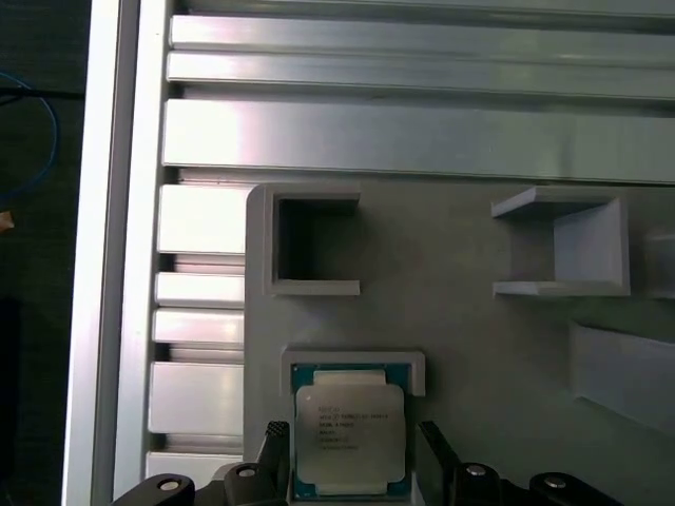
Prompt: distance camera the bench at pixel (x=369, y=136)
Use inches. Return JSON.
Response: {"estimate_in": 7.5}

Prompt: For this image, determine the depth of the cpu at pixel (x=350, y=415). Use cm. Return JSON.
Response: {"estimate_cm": 16.3}

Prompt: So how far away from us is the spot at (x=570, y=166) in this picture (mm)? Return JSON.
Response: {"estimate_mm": 189}

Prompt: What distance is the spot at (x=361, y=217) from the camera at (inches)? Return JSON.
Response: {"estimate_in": 7.2}

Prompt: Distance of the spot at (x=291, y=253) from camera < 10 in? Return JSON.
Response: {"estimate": true}

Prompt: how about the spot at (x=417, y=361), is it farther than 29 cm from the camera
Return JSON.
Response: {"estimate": false}

